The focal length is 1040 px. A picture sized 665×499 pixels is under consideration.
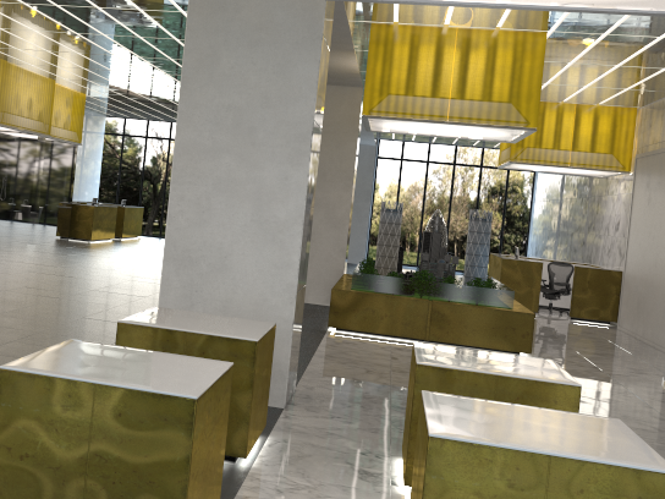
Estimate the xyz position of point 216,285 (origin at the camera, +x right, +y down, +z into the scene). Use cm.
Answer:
(-137, 43, 1241)

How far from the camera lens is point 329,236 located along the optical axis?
2612 cm

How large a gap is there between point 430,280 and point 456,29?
479cm

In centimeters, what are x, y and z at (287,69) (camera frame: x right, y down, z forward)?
(-52, -210, 1229)

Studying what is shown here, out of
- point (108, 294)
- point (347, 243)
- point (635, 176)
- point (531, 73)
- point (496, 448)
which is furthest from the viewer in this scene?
point (635, 176)

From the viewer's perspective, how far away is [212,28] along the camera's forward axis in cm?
1232

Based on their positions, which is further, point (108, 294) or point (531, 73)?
point (108, 294)

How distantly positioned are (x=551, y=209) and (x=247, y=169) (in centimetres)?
3391

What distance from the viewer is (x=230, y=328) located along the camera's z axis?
9.86 m

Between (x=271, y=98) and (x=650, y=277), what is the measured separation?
54.7ft

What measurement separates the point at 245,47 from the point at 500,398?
17.3 feet

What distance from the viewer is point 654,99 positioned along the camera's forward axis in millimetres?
28486

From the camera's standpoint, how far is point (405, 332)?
2054cm

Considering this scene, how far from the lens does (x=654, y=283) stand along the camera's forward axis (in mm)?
26397

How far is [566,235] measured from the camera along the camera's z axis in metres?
40.7

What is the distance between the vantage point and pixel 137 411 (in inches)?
250

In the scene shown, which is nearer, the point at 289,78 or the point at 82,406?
the point at 82,406

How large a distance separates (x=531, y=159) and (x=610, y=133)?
2.11m

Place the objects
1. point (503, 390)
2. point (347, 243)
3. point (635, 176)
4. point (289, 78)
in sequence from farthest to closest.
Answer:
point (635, 176), point (347, 243), point (289, 78), point (503, 390)

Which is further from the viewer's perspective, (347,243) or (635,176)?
(635,176)

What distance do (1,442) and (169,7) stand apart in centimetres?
1461

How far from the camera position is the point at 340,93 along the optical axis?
85.3 feet

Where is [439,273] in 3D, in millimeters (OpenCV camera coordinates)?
(2086, 475, 22571)
